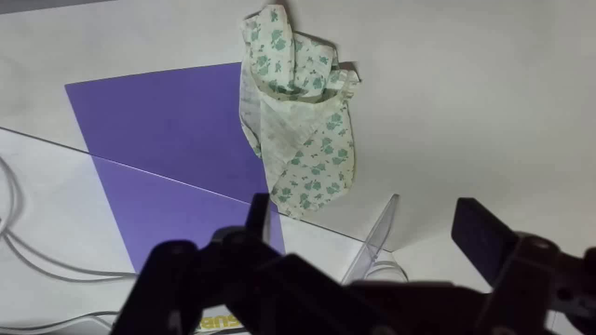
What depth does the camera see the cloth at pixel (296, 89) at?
47.1 cm
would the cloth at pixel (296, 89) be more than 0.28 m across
No
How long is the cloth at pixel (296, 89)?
28.0 cm
